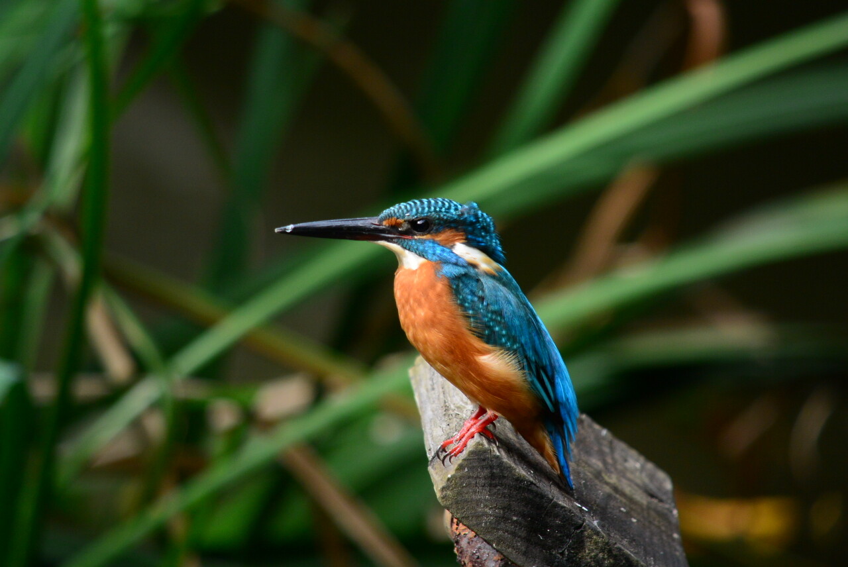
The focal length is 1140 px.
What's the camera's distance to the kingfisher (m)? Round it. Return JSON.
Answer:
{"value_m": 0.42}
